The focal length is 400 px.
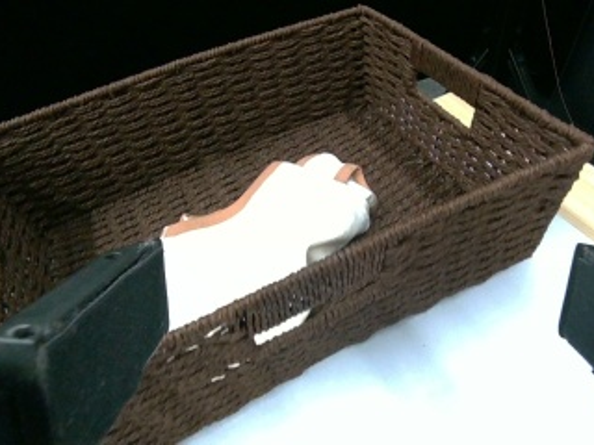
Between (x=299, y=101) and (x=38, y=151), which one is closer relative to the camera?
(x=38, y=151)

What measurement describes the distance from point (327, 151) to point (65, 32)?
710 millimetres

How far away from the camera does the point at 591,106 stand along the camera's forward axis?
3.706ft

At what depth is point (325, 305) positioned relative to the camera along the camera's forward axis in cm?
23.5

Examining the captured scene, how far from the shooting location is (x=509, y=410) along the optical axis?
25.0 centimetres

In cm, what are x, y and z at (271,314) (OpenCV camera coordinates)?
(-1.2, 4.7, 20.7)

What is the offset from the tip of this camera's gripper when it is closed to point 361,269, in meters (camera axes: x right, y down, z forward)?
(0.018, 0.019, 0.100)

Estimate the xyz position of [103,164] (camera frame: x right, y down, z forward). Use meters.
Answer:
(-0.183, -0.055, 0.393)

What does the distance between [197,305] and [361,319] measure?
135mm

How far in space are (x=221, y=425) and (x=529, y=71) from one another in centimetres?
137.0

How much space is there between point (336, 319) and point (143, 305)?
179 millimetres

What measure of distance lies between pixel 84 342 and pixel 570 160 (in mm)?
258

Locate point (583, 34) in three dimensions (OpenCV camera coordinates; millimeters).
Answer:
(789, -519, 1054)

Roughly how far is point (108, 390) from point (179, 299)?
271 millimetres

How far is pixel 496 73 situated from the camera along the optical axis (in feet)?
4.072

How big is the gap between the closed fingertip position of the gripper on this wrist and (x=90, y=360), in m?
0.069

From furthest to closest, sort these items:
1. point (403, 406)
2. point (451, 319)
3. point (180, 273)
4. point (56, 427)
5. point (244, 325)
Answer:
1. point (180, 273)
2. point (451, 319)
3. point (403, 406)
4. point (244, 325)
5. point (56, 427)

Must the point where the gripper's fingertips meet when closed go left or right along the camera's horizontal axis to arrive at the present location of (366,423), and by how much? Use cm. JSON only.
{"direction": "right", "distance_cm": 3.0}

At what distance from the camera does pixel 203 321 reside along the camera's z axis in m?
0.193

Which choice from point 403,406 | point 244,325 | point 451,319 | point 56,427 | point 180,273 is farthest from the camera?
point 180,273

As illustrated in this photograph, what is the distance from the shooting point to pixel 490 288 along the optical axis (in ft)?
1.003

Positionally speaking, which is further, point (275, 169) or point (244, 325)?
point (275, 169)

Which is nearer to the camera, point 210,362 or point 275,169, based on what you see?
point 210,362

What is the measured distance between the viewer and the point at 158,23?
893 millimetres

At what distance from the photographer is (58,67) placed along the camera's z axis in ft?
2.857

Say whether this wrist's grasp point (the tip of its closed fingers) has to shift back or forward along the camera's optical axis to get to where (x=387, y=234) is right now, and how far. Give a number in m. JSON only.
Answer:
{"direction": "forward", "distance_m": 0.096}

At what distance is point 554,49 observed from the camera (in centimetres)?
113.9
